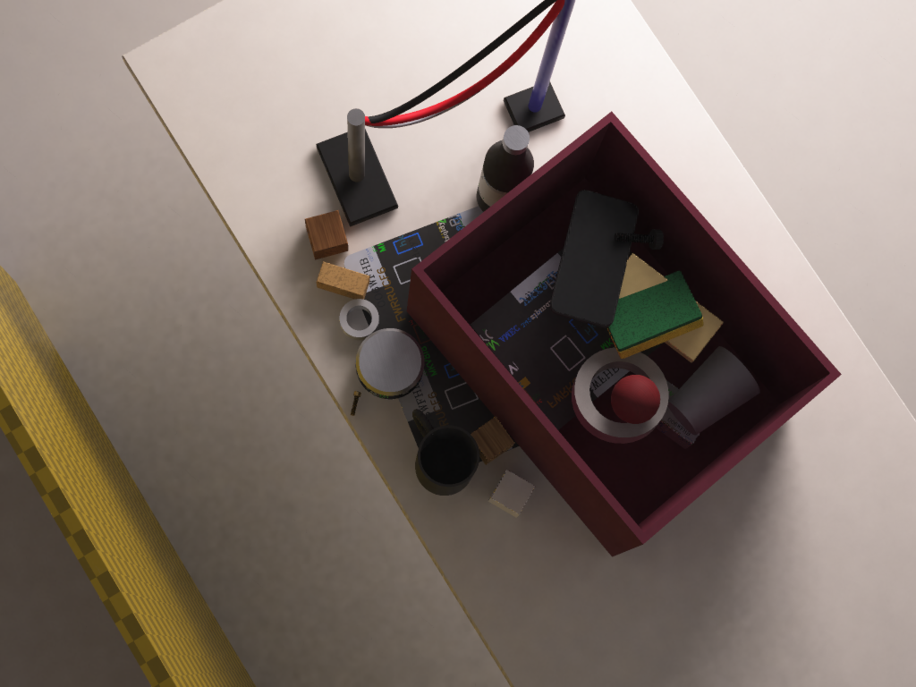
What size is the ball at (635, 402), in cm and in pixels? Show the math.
Actual span ≈ 5.5 cm
Opposite edges: (635, 375), (635, 423)
Apparent span = 423 − 375 = 48 px
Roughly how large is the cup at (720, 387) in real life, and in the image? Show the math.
Actual span ≈ 10.1 cm
Opposite edges: (683, 425), (743, 365)
Apparent span = √((743 − 683)² + (425 − 365)²) = 85 px
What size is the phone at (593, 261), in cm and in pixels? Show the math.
Actual span ≈ 15.7 cm
Opposite edges: (579, 320), (609, 197)
Apparent span = √((609 − 579)² + (320 − 197)²) = 127 px
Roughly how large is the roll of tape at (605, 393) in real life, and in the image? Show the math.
Actual span ≈ 11.2 cm
Opposite edges: (572, 386), (666, 406)
Apparent span = √((666 − 572)² + (406 − 386)²) = 96 px
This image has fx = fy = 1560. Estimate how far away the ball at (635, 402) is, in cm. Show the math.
Distance from the camera = focal length × actual span ÷ apparent span = 1560 × 5.5 ÷ 48 = 178.8 cm
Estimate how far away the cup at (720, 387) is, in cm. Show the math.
Distance from the camera = focal length × actual span ÷ apparent span = 1560 × 10.1 ÷ 85 = 185.4 cm
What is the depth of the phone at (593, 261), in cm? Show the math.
Distance from the camera = focal length × actual span ÷ apparent span = 1560 × 15.7 ÷ 127 = 192.9 cm
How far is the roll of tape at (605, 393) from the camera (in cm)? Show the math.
Distance from the camera = focal length × actual span ÷ apparent span = 1560 × 11.2 ÷ 96 = 182.0 cm
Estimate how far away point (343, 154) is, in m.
1.99
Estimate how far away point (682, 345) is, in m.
1.82
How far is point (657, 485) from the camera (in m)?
1.94
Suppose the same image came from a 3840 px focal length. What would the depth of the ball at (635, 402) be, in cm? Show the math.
Distance from the camera = focal length × actual span ÷ apparent span = 3840 × 5.5 ÷ 48 = 440.0 cm
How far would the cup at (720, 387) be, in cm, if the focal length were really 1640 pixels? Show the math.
Distance from the camera = focal length × actual span ÷ apparent span = 1640 × 10.1 ÷ 85 = 194.9 cm
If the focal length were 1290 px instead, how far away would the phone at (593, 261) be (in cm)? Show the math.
Distance from the camera = focal length × actual span ÷ apparent span = 1290 × 15.7 ÷ 127 = 159.5 cm
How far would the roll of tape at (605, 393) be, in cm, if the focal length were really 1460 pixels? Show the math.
Distance from the camera = focal length × actual span ÷ apparent span = 1460 × 11.2 ÷ 96 = 170.3 cm
